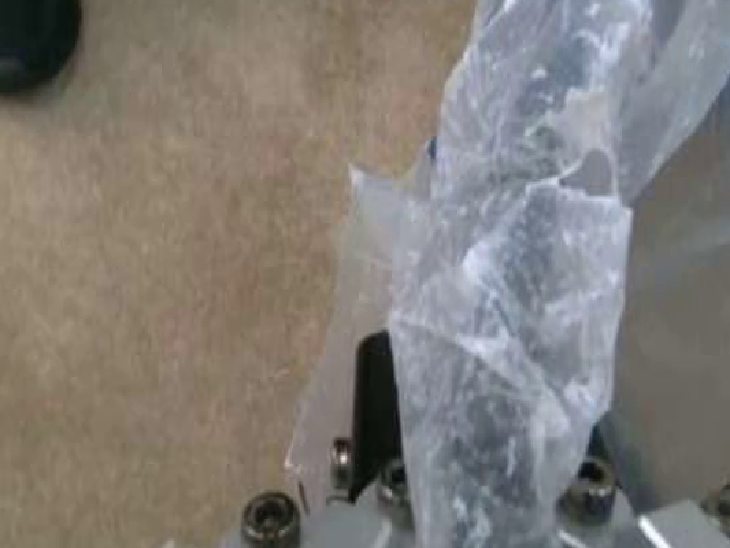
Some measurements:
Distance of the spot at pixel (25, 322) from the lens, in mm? approx. 456 mm
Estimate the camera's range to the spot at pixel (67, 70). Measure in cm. approx. 56.6 cm
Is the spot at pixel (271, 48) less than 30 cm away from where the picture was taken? no
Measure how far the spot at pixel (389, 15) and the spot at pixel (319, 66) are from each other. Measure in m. approx. 0.089 m
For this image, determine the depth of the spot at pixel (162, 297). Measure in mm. approx. 479 mm
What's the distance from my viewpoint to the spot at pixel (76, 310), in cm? approx. 46.5 cm
